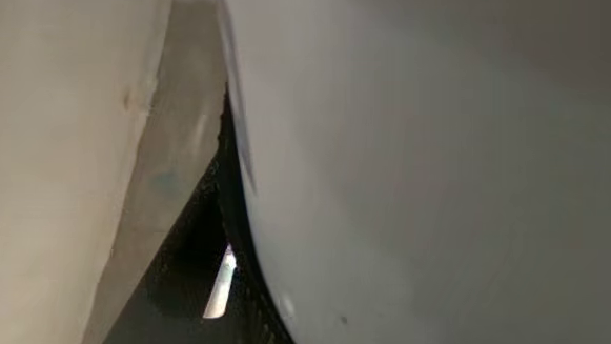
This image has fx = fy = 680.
Give an estimate of the distance between point (9, 133) and point (79, 20). [cm] Format: JSON
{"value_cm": 9.0}
Not the pixel distance, the real one: how far is point (21, 123) from point (117, 211)? [cm] Format: JSON
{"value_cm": 10.5}
What distance is point (93, 219) from the camera at? [cm] Format: JSON
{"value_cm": 51.2}
Let me know the depth of point (143, 177). [cm] Format: JSON
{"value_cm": 54.7}
What's the distance between point (143, 177) and point (93, 219)? [cm] Format: JSON
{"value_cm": 5.4}
Point (9, 133) — depth? [cm] Format: JSON
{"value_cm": 46.7}
the depth at point (79, 20)? [cm] Format: JSON
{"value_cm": 47.8}
Quick one: point (21, 123) or point (117, 211), which is farther out from the camera? Format: JSON
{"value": "point (117, 211)"}
